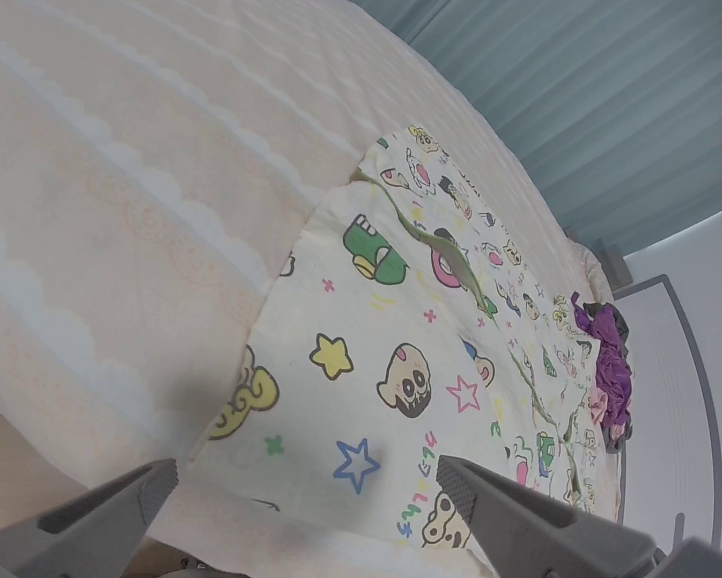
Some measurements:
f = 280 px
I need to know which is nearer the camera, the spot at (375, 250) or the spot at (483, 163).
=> the spot at (375, 250)
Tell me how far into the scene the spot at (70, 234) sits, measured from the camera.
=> approximately 7.5cm
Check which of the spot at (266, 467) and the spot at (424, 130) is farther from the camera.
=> the spot at (424, 130)
